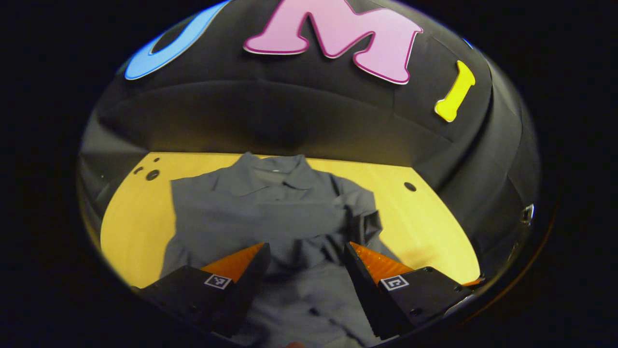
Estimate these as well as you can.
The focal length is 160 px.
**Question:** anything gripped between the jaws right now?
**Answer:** No, the jaws are open with nothing clamped between them.

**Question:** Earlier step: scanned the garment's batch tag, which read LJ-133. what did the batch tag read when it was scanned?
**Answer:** LJ-133

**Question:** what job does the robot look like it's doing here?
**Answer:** It looks like it's handling a shirt laid out on a table, possibly to fold it.

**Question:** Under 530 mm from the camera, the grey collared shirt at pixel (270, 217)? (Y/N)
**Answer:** Y

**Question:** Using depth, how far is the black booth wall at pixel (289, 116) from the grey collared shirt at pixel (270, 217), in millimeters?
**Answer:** Just about 257 mm.

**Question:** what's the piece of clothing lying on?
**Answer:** It's lying on a light yellow wooden tabletop.

